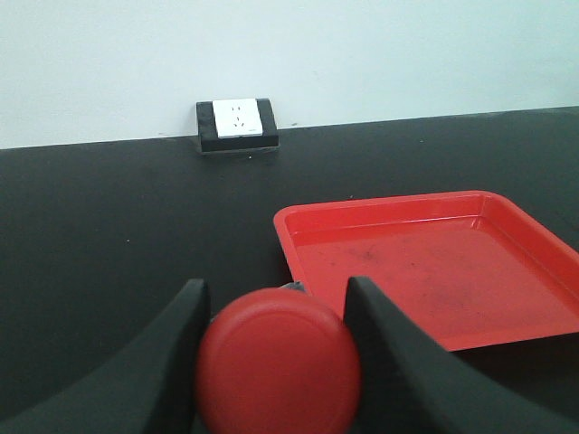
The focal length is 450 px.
What's the z-distance of the red-capped switch at (279, 366) from the camera? A rough figure will do. Tell me briefly.
Close to 9 centimetres.

What's the z-distance of point (518, 104) from the camera? A rough figure will do. Tell me briefly.
Close to 107 centimetres.

What's the z-distance of point (546, 205) from the camera? A rough figure will do. Tell me briefly.
Close to 68 centimetres.

